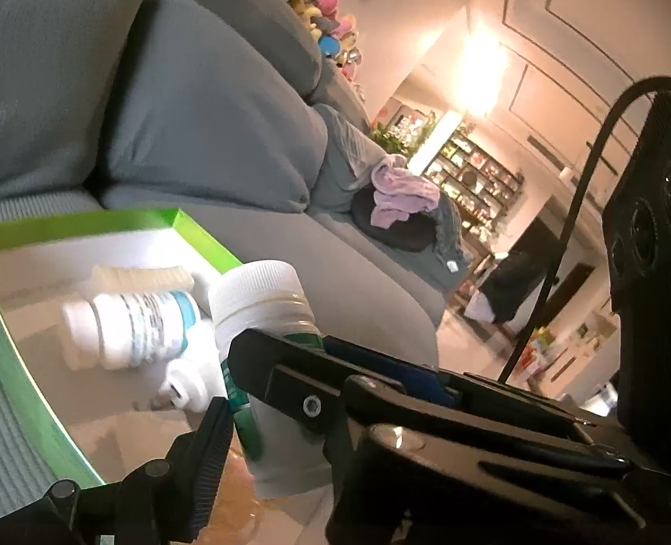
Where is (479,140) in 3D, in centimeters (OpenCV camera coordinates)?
(192.2, -178.7, 389.6)

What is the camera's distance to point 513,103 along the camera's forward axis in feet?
10.566

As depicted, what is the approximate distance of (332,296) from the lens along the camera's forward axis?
1.794 ft

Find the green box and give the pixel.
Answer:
(7, 350)

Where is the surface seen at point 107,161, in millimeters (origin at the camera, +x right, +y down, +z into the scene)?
(-310, -170, 370)

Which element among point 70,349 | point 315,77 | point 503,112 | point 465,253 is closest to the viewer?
point 70,349

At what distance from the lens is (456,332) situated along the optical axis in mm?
2883

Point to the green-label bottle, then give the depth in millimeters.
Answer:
(258, 296), 108 millimeters

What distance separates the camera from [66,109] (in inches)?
9.82

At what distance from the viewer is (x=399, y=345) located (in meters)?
0.564

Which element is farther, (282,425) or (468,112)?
(468,112)

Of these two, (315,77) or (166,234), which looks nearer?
(166,234)

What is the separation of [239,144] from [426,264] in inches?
36.25

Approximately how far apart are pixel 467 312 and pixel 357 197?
2247 millimetres

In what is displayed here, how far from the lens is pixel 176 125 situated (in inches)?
16.86

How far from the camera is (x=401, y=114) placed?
3945 millimetres

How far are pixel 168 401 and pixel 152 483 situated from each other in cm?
13.4

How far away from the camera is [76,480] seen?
87 millimetres

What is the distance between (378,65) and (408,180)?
74.5cm
